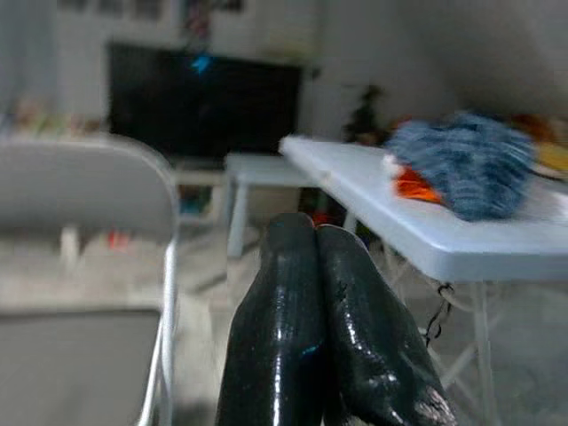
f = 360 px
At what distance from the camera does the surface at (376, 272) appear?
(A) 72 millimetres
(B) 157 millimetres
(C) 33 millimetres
A

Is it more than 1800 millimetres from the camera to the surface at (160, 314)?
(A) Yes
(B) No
B

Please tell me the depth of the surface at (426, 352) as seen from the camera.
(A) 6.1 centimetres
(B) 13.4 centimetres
A

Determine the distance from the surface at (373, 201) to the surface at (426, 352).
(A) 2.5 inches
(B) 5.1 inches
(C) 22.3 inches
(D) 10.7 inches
C

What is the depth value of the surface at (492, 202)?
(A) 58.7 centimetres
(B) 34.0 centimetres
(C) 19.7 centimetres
A

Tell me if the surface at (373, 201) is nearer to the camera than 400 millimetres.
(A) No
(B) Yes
A

